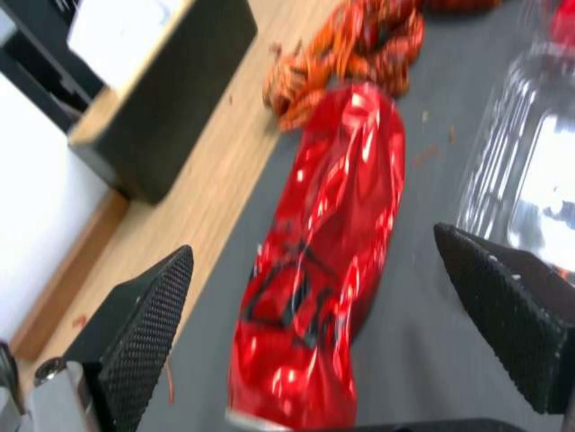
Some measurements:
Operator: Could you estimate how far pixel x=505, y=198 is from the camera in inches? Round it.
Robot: Roughly 6 in
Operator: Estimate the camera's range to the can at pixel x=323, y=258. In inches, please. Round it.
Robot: Roughly 6 in
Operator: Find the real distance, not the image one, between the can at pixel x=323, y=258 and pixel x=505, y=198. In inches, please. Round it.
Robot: Roughly 4 in
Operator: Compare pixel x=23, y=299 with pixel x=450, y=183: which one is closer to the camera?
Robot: Pixel x=450, y=183
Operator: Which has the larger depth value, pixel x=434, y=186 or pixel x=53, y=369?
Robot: Pixel x=434, y=186
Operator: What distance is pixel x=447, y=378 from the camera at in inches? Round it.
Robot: Roughly 6 in
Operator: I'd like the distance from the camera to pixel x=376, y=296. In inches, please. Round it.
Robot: Roughly 7 in
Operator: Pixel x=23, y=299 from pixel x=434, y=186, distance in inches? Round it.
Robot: Roughly 15 in
